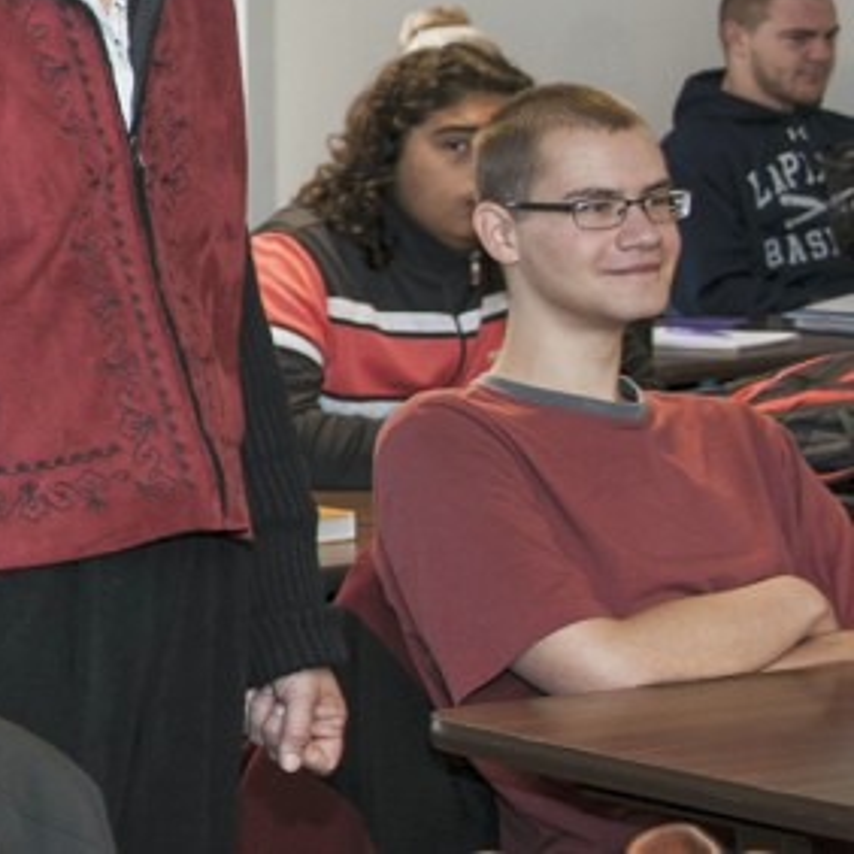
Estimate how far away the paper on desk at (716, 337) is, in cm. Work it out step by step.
Edge pixels: (652, 336), (796, 340)
Real size ~ 26.6 cm
Size in the image = sqrt((796 - 652)**2 + (340 - 336)**2) = 144 px
Focal length ~ 2850 px
Distance = focal length * real size / size in the image = 2850 * 26.6 / 144 = 526.5 cm
